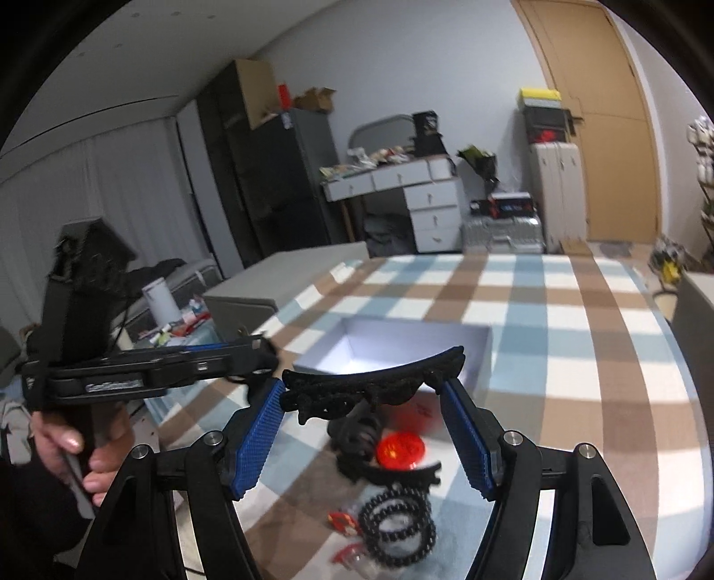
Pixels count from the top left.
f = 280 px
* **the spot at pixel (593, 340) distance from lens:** 10 inches
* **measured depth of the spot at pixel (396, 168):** 64 inches
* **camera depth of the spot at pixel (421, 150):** 62 inches
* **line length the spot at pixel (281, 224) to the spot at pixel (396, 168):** 47 inches
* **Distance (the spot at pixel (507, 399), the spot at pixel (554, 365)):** 3 inches
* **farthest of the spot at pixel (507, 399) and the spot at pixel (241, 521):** the spot at pixel (507, 399)
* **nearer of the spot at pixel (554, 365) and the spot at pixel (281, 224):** the spot at pixel (554, 365)
